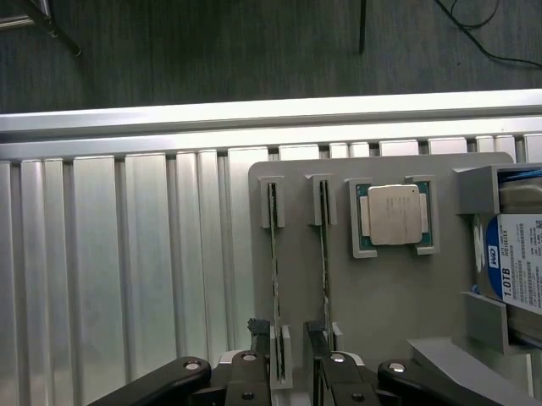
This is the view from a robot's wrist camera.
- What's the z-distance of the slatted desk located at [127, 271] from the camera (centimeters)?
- 25.6 cm
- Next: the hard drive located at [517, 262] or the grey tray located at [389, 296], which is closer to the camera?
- the hard drive
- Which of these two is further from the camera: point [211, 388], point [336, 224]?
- point [336, 224]
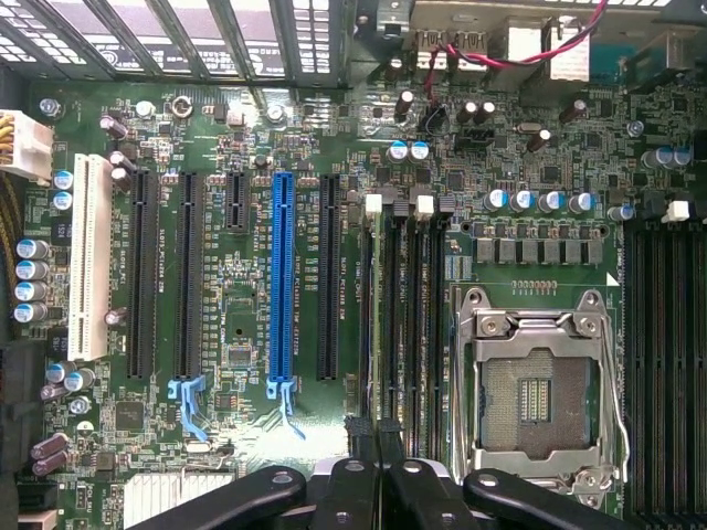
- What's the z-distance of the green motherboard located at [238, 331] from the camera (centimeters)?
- 19.7 cm
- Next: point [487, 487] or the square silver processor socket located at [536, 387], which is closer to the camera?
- point [487, 487]
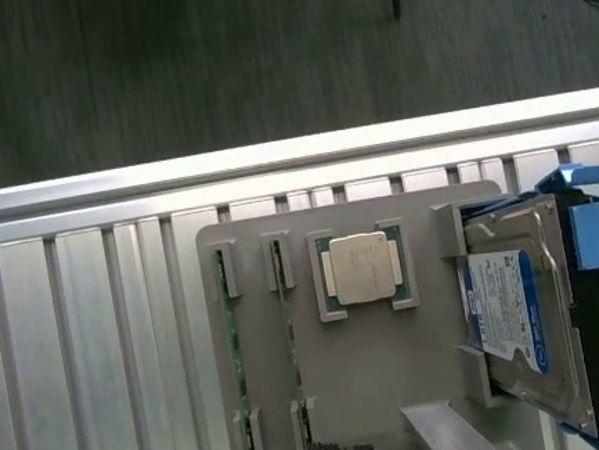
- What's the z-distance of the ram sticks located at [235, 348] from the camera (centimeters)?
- 35.2 cm
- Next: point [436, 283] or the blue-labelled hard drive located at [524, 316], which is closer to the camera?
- the blue-labelled hard drive located at [524, 316]
